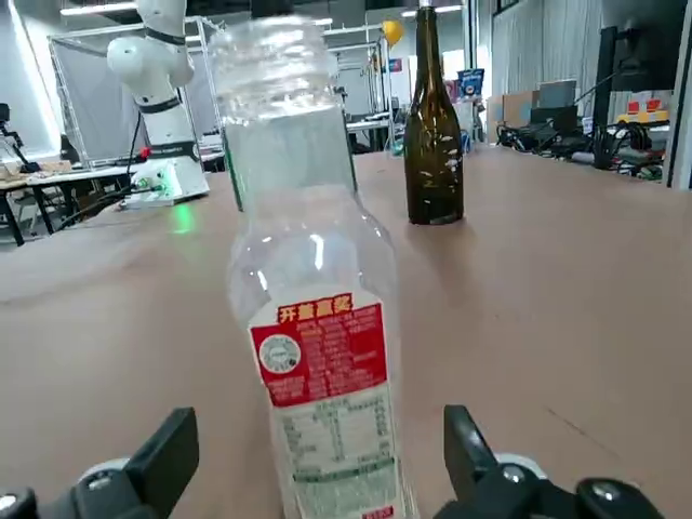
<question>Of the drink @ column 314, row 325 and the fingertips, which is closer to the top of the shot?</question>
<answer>The drink @ column 314, row 325.</answer>
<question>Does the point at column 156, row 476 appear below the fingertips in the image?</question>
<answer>Yes.</answer>
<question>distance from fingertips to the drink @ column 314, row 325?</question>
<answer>45mm.</answer>
